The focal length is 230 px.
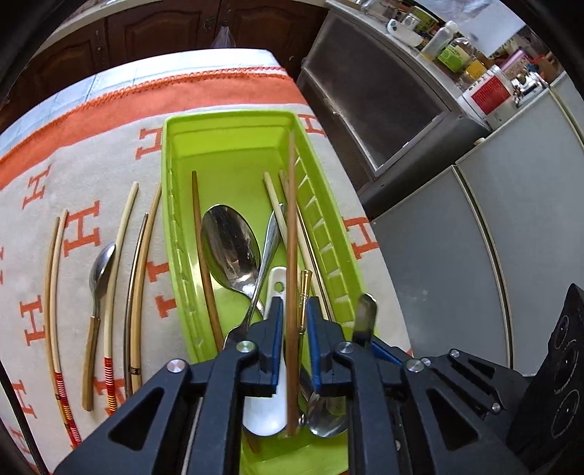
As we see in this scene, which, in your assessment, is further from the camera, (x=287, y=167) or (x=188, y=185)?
(x=287, y=167)

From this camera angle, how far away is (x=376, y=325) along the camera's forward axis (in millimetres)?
191

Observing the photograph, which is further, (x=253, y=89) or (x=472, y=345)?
(x=472, y=345)

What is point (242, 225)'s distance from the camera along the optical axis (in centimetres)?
15.5

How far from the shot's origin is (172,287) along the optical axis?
151 millimetres

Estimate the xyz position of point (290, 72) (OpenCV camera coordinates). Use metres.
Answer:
(0.000, -0.743, 0.739)

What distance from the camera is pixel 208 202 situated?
0.584 ft

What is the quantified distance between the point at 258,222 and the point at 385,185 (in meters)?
0.532

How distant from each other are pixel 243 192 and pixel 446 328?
0.606 m

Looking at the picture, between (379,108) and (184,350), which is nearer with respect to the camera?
(184,350)

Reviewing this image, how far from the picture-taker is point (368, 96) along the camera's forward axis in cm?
50.1

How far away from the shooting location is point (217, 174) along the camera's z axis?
0.189 m

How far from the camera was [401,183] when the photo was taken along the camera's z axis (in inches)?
22.28

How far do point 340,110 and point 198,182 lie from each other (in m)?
0.628

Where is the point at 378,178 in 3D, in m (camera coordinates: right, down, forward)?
(0.247, -0.196, 0.580)

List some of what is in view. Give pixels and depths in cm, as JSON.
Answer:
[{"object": "brown chopstick", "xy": [291, 234], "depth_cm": 15.1}, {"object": "wooden-handled spoon", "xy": [99, 278], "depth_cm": 12.1}, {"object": "lime green utensil tray", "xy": [183, 154], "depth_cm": 17.9}, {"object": "large spoon", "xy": [228, 249], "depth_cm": 15.0}]

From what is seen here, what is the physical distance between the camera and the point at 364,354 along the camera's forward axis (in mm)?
72

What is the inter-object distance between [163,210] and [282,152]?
5.30 inches
